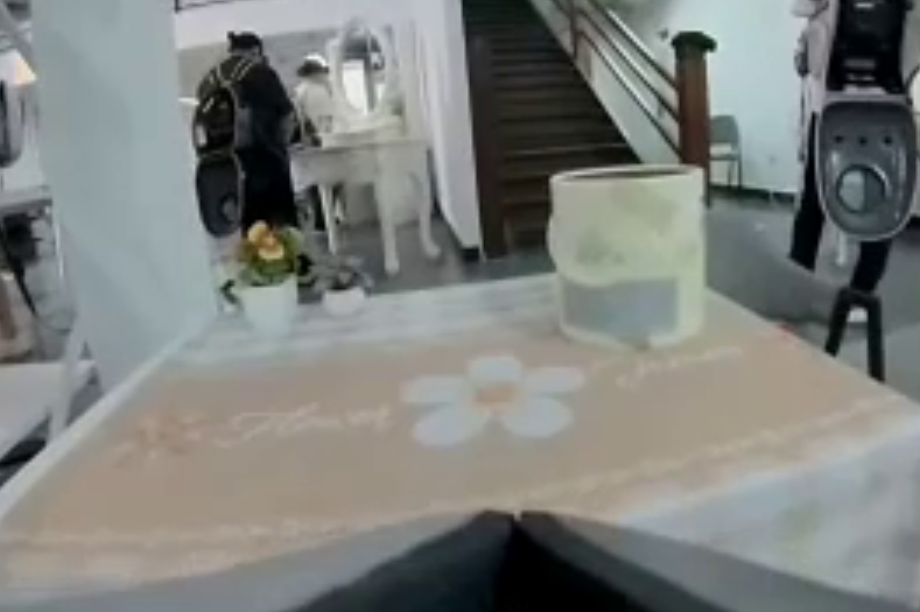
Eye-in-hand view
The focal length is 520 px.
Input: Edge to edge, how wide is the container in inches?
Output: 6.6 inches.
